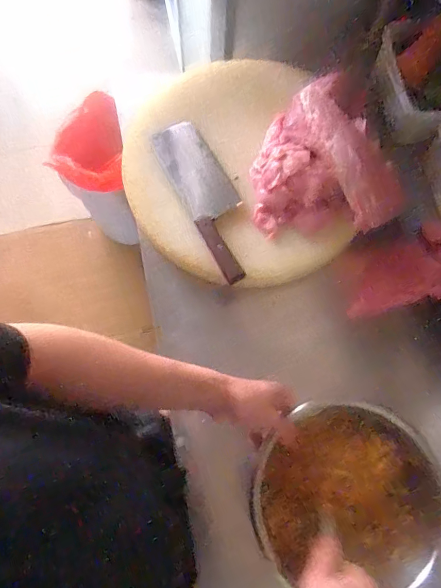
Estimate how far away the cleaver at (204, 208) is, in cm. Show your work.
Edges: (161, 130), (245, 276)
Physical span ≈ 27.0 cm
Span in pixels = √((245 − 161)² + (276 − 130)²) = 168 px
Focal length ≈ 400 px
Depth = focal length × physical span ÷ span in pixels = 400 × 27.0 ÷ 168 = 64.3 cm
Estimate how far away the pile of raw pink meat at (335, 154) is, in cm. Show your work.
Edges: (319, 77), (319, 228)
Physical span ≈ 23.7 cm
Span in pixels = 228 − 77 = 151 px
Depth = focal length × physical span ÷ span in pixels = 400 × 23.7 ÷ 151 = 62.8 cm
